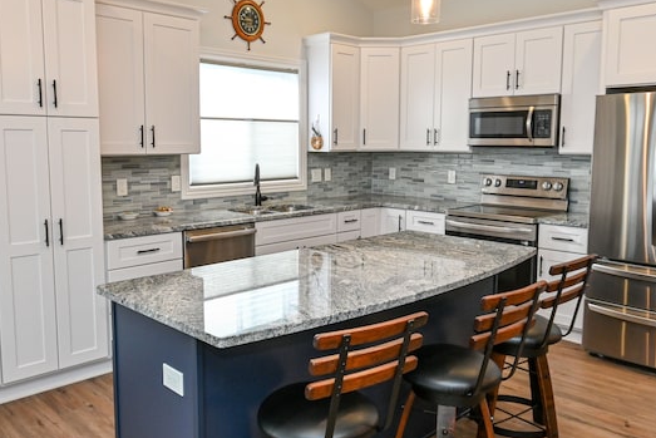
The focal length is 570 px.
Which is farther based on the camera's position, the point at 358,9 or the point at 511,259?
the point at 358,9

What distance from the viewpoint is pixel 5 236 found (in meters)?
3.11

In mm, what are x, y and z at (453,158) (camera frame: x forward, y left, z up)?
(5415, -1186, 572)

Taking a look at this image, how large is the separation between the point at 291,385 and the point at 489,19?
14.0 ft

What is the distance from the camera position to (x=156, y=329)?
202cm

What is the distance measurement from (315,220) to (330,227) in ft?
0.65

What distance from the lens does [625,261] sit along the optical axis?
3.82m

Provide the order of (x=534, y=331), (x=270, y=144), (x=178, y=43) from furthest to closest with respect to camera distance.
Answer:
(x=270, y=144), (x=178, y=43), (x=534, y=331)

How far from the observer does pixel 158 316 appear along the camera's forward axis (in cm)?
184

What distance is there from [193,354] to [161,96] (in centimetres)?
256

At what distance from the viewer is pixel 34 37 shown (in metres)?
3.11

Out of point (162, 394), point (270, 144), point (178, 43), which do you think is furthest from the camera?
point (270, 144)

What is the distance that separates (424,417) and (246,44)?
3.35 m

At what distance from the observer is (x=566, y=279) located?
240cm

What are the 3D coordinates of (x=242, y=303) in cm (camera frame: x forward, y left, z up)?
(199, 30, -29)

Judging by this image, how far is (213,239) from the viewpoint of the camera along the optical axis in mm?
3985

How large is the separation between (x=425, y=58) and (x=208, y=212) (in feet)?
7.85

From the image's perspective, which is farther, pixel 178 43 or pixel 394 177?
pixel 394 177

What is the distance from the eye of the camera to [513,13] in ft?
16.3

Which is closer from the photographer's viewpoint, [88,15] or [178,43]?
[88,15]

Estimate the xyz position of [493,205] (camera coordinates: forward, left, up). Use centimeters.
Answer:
(510, -147, 12)

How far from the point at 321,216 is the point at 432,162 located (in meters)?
1.42

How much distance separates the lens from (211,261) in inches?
158
